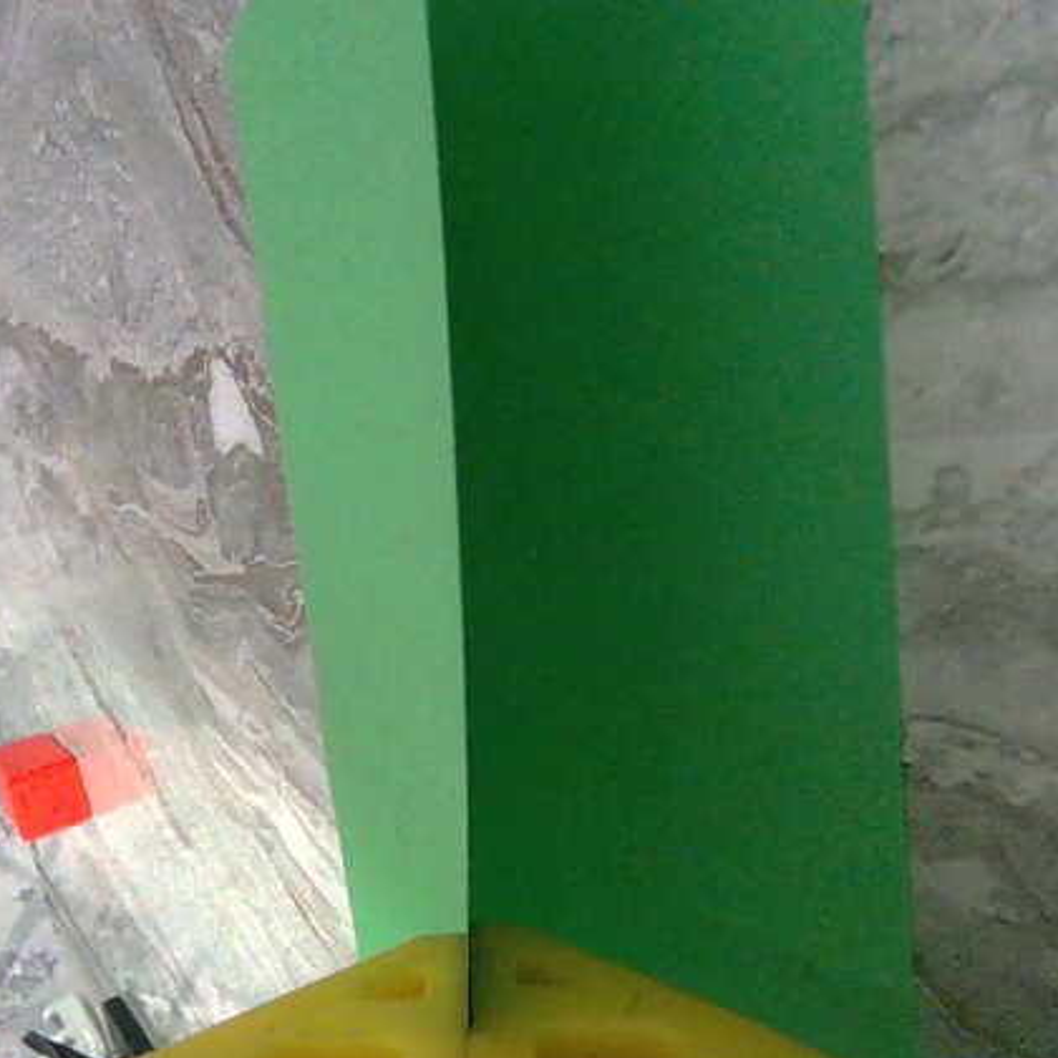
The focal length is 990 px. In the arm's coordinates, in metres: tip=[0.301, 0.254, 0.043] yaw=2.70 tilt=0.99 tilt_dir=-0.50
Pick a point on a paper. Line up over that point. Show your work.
Paper: pixel (658, 457)
Going straight down, the gripper lands at: (550, 937)
Offset right in the picture ~ 0.002 m
Offset up in the picture ~ 0.048 m
Picture right, in the arm's axes = (cos(yaw), sin(yaw)) = (cos(2.70), sin(2.70)) = (-0.904, 0.427)
Picture up, in the arm's axes = (-sin(yaw), cos(yaw)) = (-0.427, -0.904)
Move = offset right * picture right + offset up * picture up = 0.002 * (-0.904, 0.427) + 0.048 * (-0.427, -0.904) = (-0.022, -0.043) m
Target = tip + move = (0.301, 0.254) + (-0.022, -0.043) = (0.279, 0.211) m
Length of the move = sqrt((-0.022)**2 + (-0.043)**2) = 0.048 m
Lined up to begin with (within 0.02 m)? 0.048 >= 0.02, so no
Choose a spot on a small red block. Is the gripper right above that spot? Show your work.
Small red block: pixel (39, 784)
Going straight down, the gripper lands at: (550, 937)
Offset right in the picture ~ -0.346 m
Offset up in the picture ~ -0.162 m (as if seen from straight overhead; perspective puts the point's pixel above the landing spot)
Picture right, in the arm's axes = (cos(yaw), sin(yaw)) = (cos(2.70), sin(2.70)) = (-0.904, 0.427)
Picture up, in the arm's axes = (-sin(yaw), cos(yaw)) = (-0.427, -0.904)
Move = offset right * picture right + offset up * picture up = -0.346 * (-0.904, 0.427) + (-0.162) * (-0.427, -0.904) = (0.382, -0.001) m
Target = tip + move = (0.301, 0.254) + (0.382, -0.001) = (0.683, 0.253) m
Length of the move = sqrt(0.382**2 + (-0.001)**2) = 0.382 m
Lined up (within 0.02 m)? 0.382 >= 0.02, so no
